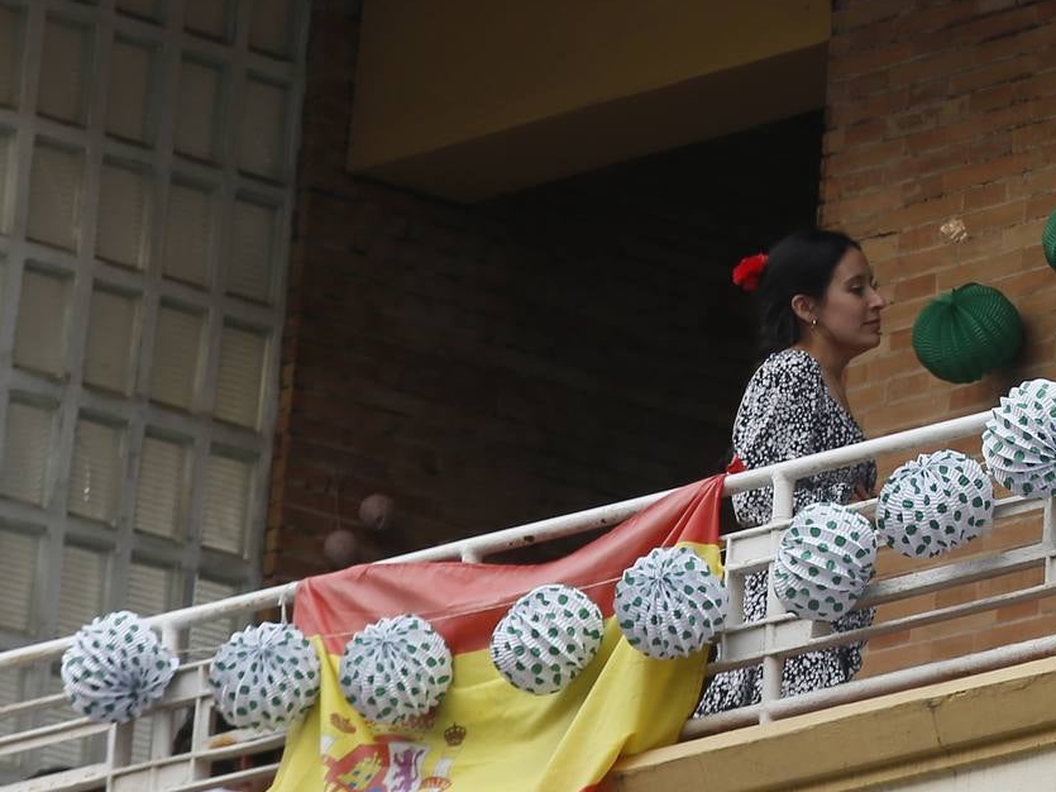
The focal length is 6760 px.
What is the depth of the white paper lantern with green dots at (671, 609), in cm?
1638.0
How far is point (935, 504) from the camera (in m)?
15.936
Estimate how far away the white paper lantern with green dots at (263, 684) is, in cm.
1783.7
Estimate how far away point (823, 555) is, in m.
16.242
